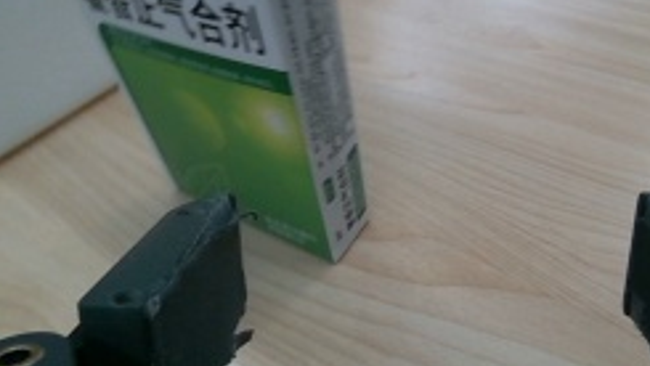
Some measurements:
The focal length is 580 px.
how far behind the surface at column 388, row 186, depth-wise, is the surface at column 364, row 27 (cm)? 10.7 cm
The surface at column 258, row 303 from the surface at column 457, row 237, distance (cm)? 8.2 cm
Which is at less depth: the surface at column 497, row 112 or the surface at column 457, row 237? the surface at column 457, row 237
